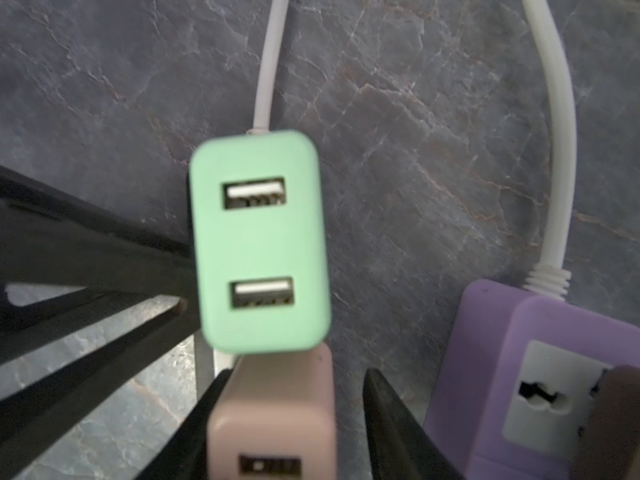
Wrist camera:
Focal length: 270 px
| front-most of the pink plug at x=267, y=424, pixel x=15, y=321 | the pink plug at x=267, y=424 |
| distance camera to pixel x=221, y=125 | 12.6 centimetres |
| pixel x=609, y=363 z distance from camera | 10.1 centimetres |
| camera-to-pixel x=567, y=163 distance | 11.8 centimetres |
